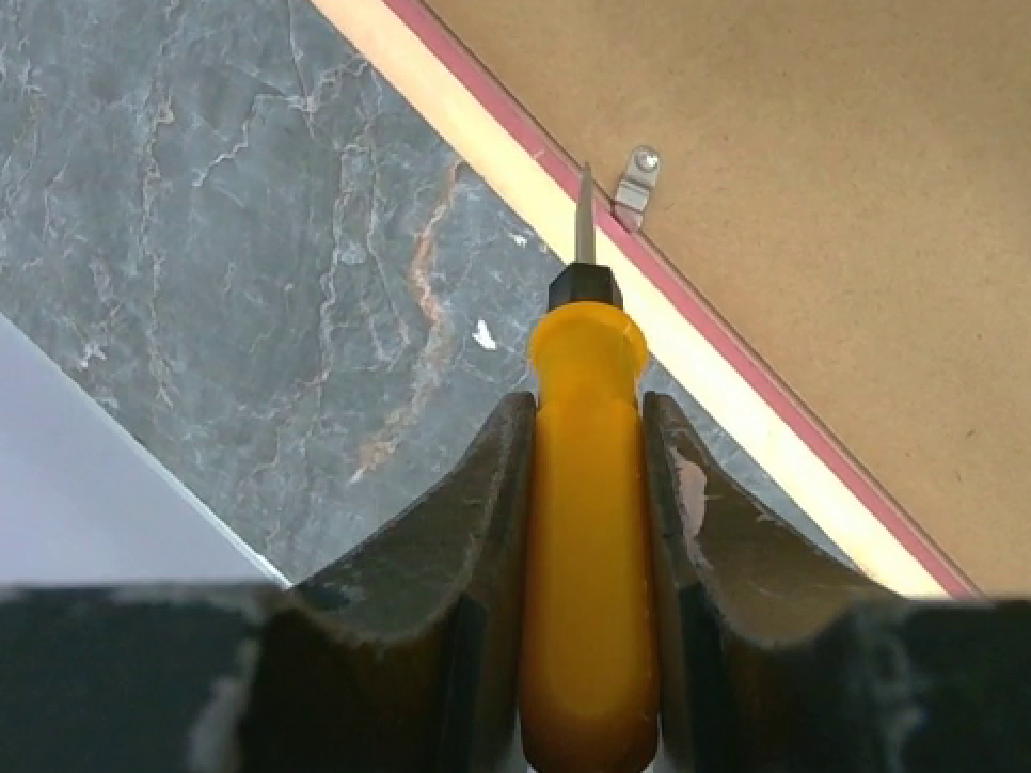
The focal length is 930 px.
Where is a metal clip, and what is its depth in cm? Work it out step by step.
Pixel: (637, 186)
Edges: (622, 224), (649, 147)
Size in pixels = √((649 − 622)² + (224 − 147)²) = 82 px
Real size ≈ 2.0 cm
Depth = focal length × real size / size in pixels = 930 × 2.0 / 82 = 22.7 cm
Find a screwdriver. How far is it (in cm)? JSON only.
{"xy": [585, 639], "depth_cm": 9.3}
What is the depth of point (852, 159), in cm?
20.2
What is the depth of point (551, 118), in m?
0.222
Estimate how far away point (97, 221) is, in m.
0.314
